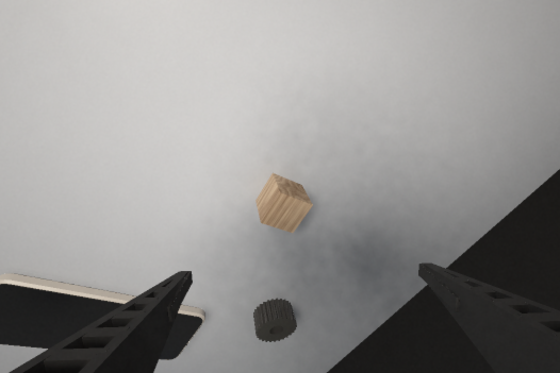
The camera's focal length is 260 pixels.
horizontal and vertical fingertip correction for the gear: left: 11 mm, then down: 113 mm
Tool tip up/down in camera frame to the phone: down
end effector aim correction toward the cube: left: 6 mm, then up: 6 mm
